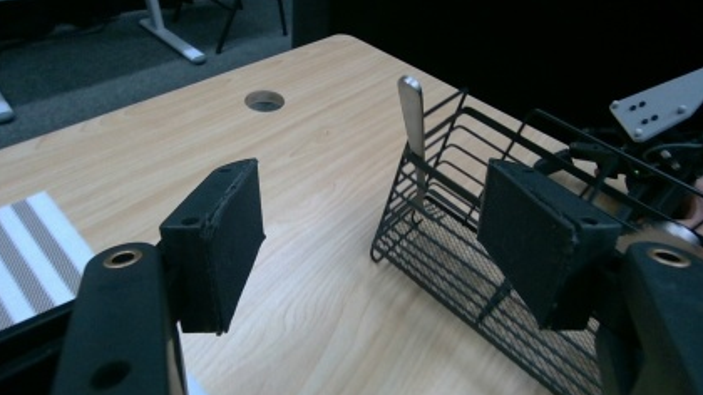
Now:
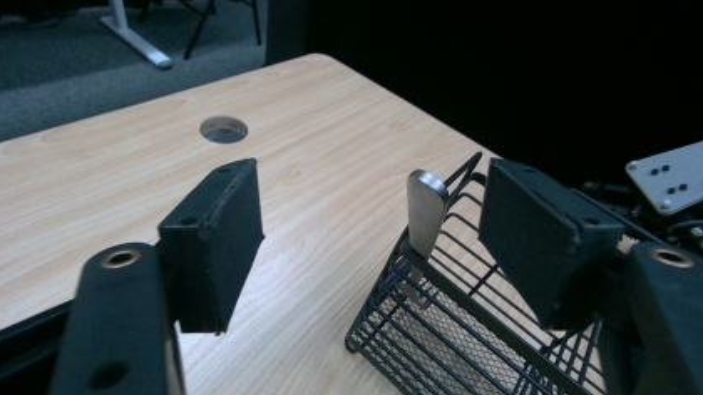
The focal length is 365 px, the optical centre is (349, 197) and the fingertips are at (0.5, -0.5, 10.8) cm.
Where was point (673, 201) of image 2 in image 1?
[644, 129]
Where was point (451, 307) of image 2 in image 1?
[457, 228]
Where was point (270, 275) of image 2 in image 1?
[309, 208]
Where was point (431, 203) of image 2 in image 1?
[413, 98]
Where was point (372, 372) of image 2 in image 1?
[392, 276]
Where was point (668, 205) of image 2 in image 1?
[640, 132]
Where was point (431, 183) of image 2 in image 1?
[411, 82]
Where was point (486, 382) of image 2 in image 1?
[486, 283]
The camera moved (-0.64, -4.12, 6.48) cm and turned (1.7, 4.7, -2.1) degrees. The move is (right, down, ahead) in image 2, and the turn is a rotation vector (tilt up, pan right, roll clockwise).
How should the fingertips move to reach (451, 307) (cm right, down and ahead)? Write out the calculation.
In image 1: (457, 228)
Lens distortion: small
Without the rotation = (457, 228) rotated by (-1.7, -4.7, 2.1) degrees = (424, 242)
Disparity in y = 242 - 307 = -65 px
Pixels from centre = 242 - 197 = 45 px
Depth = (focal length * move down - pixels from centre * move ahead) / disparity = (365 * (-4.12) - 45 * 6.48) / (-65) = (-1503.8 - 291.6) / (-65) = -1795.4 / (-65) = 27.6 cm
Right of the camera = (x - centre x) * depth / focal length = (451 - 349) * 27.6 / 365 = 7.7 cm
Down from the camera = (y - centre y) * depth / focal length = (307 - 197) * 27.6 / 365 = 8.3 cm
Offset = (right, down, depth) - fingertips = (7.7, 8.3, 27.6) - (0.5, -0.5, 10.8) = (7.2, 8.8, 16.8) cm
If I closed now, would that point be between the fingertips? no
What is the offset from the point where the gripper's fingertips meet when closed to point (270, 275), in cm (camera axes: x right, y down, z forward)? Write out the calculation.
In image 1: (309, 208)
Lens distortion: small
Without the rotation = (309, 208) rotated by (-1.7, -4.7, 2.1) degrees = (278, 217)
Disparity in y = 217 - 275 = -58 px
Pixels from centre = 217 - 197 = 20 px
Depth = (focal length * move down - pixels from centre * move ahead) / disparity = (365 * (-4.12) - 20 * 6.48) / (-58) = (-1503.8 - 129.6) / (-58) = -1633.4 / (-58) = 28.2 cm
Right of the camera = (x - centre x) * depth / focal length = (270 - 349) * 28.2 / 365 = -6.1 cm
Down from the camera = (y - centre y) * depth / focal length = (275 - 197) * 28.2 / 365 = 6.0 cm
Offset = (right, down, depth) - fingertips = (-6.1, 6.0, 28.2) - (0.5, -0.5, 10.8) = (-6.6, 6.5, 17.4) cm
If I closed now, would that point be between the fingertips? no
